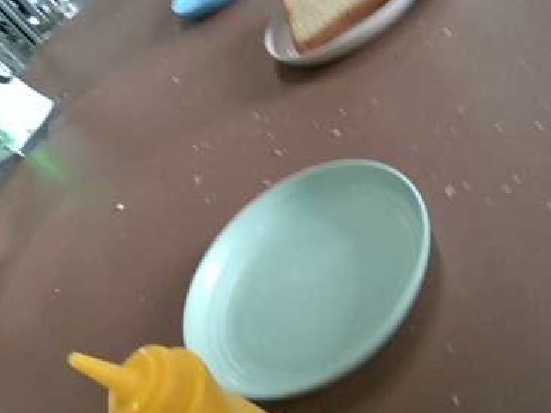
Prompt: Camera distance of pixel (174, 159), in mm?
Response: 693 millimetres

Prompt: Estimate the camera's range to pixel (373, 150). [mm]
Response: 488 millimetres

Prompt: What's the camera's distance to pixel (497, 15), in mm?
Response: 513 millimetres

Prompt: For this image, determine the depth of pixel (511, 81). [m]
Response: 0.448 metres

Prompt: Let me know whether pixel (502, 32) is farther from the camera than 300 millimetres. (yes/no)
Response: Yes

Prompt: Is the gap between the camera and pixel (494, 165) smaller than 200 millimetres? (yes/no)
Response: No

